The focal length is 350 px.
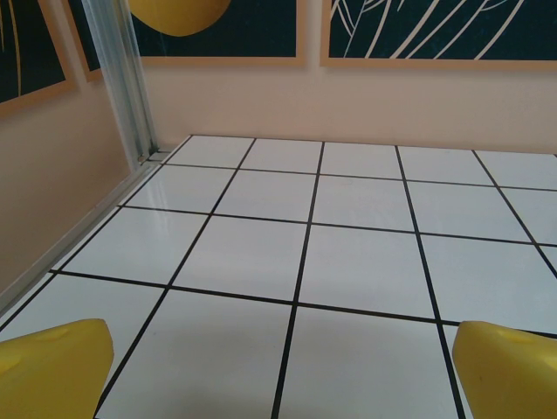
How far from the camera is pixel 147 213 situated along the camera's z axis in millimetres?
355

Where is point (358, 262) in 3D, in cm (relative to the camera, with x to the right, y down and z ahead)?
(6.6, 4.4, 28.6)

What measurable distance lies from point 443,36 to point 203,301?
0.401 m

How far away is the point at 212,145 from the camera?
49.6 centimetres

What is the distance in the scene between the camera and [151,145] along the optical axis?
538mm

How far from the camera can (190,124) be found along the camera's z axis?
1.716 feet

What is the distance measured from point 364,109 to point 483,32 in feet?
0.511

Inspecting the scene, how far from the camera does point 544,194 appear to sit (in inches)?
14.49

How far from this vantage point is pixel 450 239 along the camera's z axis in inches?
12.16

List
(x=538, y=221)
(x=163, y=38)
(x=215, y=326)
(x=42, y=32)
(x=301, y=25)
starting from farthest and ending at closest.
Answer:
(x=163, y=38) > (x=301, y=25) > (x=42, y=32) > (x=538, y=221) > (x=215, y=326)

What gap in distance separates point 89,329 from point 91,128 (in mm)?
421

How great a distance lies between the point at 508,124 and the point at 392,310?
0.349m

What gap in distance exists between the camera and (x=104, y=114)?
462mm

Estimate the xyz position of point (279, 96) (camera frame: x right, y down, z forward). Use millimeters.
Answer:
(2, -156, 478)

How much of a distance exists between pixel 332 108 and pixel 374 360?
0.350 metres

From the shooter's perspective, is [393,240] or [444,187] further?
[444,187]

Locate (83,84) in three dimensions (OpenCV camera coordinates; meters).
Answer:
(-0.241, -0.154, 0.422)

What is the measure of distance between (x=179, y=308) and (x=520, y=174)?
406 millimetres

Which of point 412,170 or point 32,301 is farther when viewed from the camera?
point 412,170

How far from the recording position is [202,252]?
0.302 meters

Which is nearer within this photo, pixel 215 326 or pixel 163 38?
pixel 215 326

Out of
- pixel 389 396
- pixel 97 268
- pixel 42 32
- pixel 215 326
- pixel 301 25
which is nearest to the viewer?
pixel 389 396

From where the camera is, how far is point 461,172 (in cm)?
41.1
